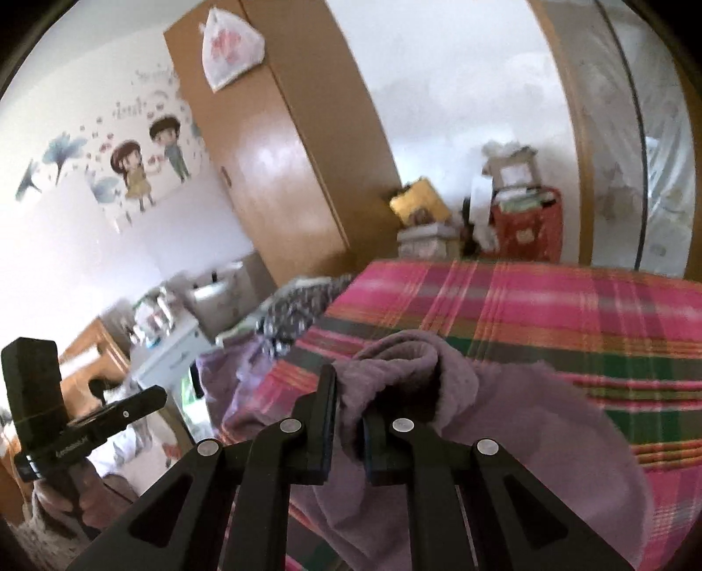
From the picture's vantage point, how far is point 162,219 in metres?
1.208

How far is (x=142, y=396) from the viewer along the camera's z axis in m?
0.159

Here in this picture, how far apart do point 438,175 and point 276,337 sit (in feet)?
3.825

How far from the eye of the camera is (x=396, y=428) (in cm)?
8.0

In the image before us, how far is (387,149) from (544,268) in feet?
3.923

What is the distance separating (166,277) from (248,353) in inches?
44.25

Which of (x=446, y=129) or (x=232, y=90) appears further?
(x=446, y=129)

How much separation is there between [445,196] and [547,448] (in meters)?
1.345

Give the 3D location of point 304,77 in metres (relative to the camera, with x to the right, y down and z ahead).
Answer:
(-0.190, -0.930, 0.821)

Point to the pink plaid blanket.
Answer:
(549, 308)

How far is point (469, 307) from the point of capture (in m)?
0.353

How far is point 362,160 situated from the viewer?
114.3 cm

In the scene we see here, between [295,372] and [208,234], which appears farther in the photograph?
[208,234]

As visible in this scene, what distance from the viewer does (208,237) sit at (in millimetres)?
1440

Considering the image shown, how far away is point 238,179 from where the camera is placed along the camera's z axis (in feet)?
3.309

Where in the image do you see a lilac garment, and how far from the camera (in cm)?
(505, 422), 19.8 cm

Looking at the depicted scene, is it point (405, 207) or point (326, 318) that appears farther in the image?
point (405, 207)

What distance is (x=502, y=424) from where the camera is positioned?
197 mm

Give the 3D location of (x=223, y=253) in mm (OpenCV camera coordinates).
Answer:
(-789, -300, 1527)
